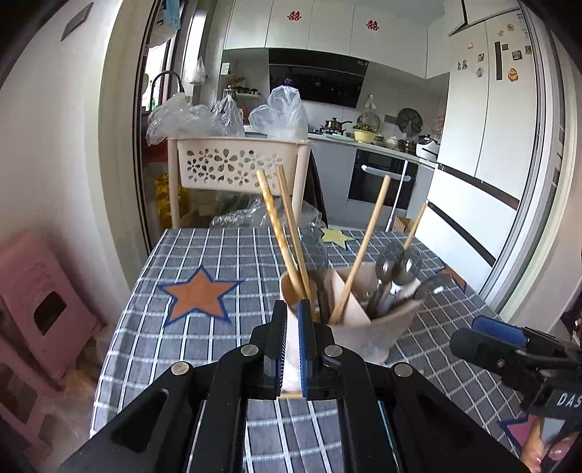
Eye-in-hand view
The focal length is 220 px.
the point at (278, 65) depth:
153.8 centimeters
the point at (440, 245) range from camera:
114.1 centimeters
the point at (215, 340) distance from viewpoint:
27.6 centimeters
camera depth of the point at (302, 433):
18.0 centimeters
